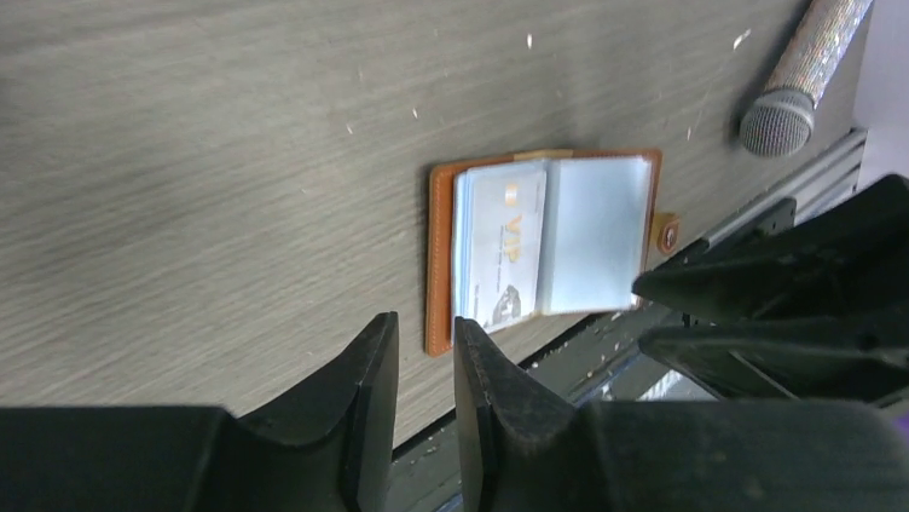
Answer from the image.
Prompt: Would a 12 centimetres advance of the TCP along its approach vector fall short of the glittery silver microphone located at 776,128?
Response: Yep.

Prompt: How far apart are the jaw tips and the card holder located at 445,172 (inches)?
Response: About 4.7 inches.

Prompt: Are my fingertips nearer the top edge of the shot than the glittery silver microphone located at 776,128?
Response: Nope.

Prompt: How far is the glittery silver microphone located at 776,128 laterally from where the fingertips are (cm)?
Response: Right: 27.0 centimetres.

